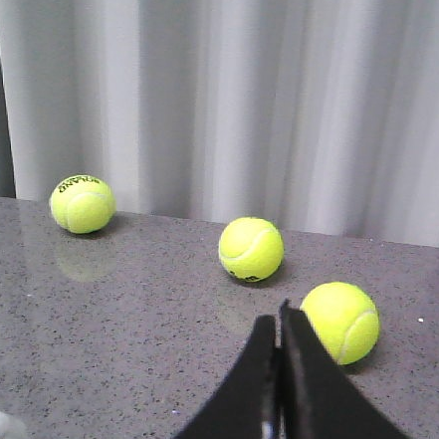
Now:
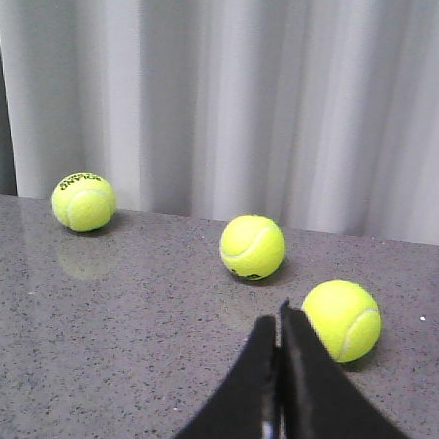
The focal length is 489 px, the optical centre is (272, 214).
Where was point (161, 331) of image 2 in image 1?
[160, 334]
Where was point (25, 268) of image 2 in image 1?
[23, 270]
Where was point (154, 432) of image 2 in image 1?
[153, 435]
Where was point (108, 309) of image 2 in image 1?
[106, 311]
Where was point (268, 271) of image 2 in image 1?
[267, 273]
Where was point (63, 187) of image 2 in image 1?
[61, 189]
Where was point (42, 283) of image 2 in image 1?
[40, 285]
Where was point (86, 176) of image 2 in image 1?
[84, 178]
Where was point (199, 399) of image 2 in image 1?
[197, 402]
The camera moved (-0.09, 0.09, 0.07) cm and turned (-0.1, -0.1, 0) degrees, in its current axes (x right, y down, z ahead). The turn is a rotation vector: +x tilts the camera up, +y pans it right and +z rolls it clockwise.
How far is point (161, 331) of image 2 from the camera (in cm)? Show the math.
Match in image 1: (160, 334)
Lens distortion: small
Corrected for the turn = (160, 334) rotated by (0.1, 0.1, 0) degrees = (161, 333)
Shift in y = 333 - 331 = 2 px, too small to triangulate
Depth: about 42.4 cm
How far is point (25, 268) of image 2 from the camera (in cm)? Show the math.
Match in image 1: (23, 270)
Lens distortion: small
Corrected for the turn = (23, 270) rotated by (0.1, 0.1, 0) degrees = (24, 269)
Shift in x = 24 - 25 = -1 px, too small to triangulate
Depth: about 49.5 cm
